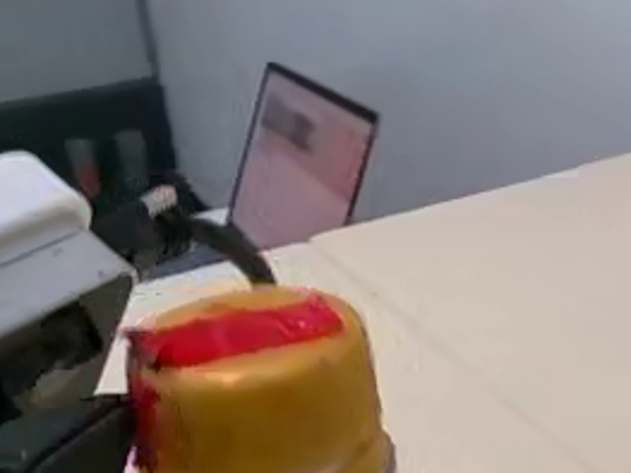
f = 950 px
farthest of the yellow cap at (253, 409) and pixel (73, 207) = Pixel (73, 207)
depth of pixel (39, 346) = 5.2 inches
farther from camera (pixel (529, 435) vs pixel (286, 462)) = Pixel (529, 435)
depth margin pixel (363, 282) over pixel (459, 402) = 6.6 inches
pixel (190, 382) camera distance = 3.9 inches
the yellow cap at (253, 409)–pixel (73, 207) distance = 2.1 inches
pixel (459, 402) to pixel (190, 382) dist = 16.7 inches
